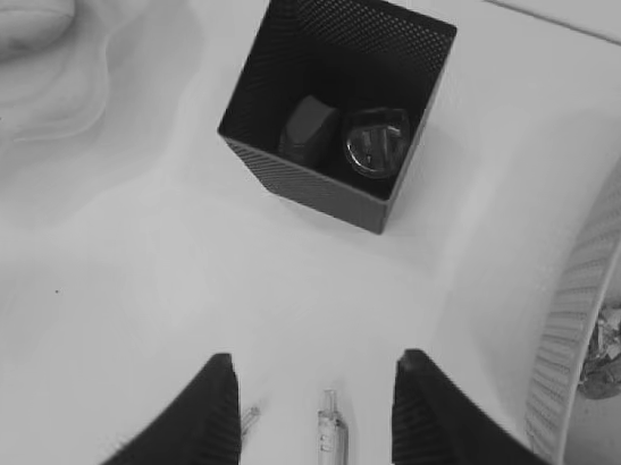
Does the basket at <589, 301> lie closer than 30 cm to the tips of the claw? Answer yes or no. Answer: Yes
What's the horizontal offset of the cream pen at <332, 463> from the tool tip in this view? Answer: Right 1.2 cm
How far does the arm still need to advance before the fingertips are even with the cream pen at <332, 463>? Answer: 12.5 cm
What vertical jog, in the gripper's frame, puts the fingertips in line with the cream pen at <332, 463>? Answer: Down 15.4 cm
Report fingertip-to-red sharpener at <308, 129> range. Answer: 17.9 cm
